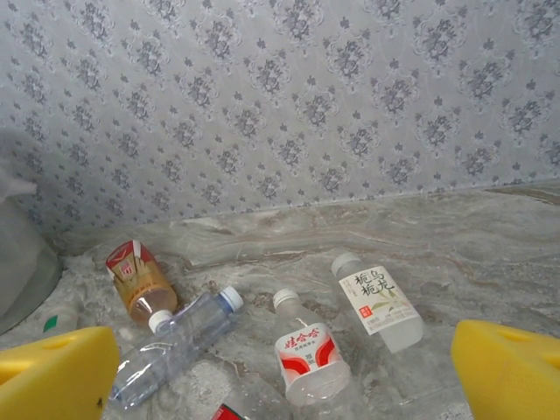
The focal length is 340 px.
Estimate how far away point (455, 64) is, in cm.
45.4
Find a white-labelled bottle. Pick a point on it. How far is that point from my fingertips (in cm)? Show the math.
Where the fingertips would meet: at (285, 339), depth ≈ 9.3 cm
White-labelled bottle: at (366, 290), depth ≈ 38.2 cm
Ahead = object depth - fingertip depth = 38.2 - 9.3 = 28.9 cm
Right of the fingertips ≈ 9.4 cm
Down from the fingertips ≈ 5.5 cm
Total distance = √(ahead² + right² + down²) = √(28.9² + 9.4² + 5.5²) = 30.9 cm
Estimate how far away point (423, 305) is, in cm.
40.5
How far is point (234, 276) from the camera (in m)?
0.524
